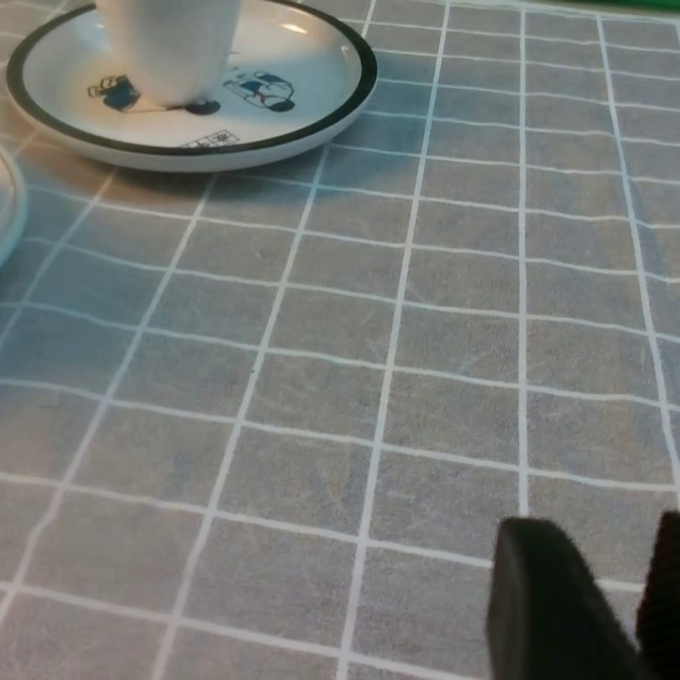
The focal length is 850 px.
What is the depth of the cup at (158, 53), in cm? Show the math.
Physical span ≈ 5.8 cm
Edge pixels: (113, 53), (229, 53)
Span in the image = 229 - 113 = 116 px
Distance = focal length × physical span / span in the image = 850 × 5.8 / 116 = 42.5 cm
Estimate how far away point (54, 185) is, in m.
0.401
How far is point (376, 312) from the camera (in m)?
0.343
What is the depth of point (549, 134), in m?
0.450
